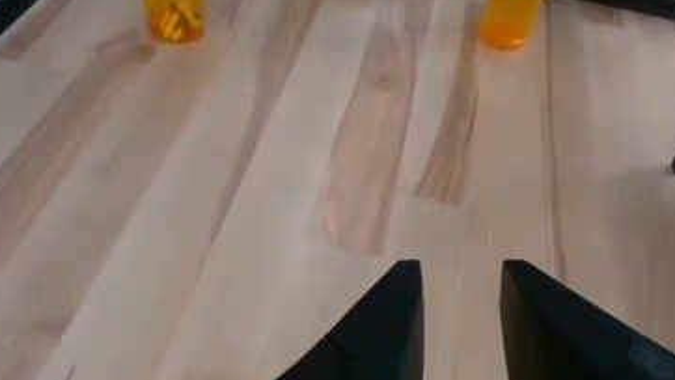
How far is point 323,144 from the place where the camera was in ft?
1.25

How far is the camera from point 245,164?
36.5 cm

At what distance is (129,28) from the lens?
44.2cm

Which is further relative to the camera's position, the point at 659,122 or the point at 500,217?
the point at 659,122

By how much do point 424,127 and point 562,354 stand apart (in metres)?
0.33

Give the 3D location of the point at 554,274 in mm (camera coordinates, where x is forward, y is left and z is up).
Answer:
(326, -121, -47)

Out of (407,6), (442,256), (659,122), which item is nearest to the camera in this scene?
(442,256)

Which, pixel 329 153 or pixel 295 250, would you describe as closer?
pixel 295 250

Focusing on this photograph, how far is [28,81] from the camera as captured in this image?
0.40 m

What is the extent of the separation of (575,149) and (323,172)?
17.3 centimetres

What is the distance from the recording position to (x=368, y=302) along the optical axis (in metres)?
0.09

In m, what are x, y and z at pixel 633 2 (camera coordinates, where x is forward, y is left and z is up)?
(0.523, -0.270, 0.172)

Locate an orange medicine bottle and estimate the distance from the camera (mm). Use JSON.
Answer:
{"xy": [511, 10], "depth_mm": 443}

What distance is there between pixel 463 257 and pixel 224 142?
158 millimetres

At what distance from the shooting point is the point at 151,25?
43.3 cm

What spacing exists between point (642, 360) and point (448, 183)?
0.30 m

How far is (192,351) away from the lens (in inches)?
11.23

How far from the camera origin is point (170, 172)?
0.36 meters
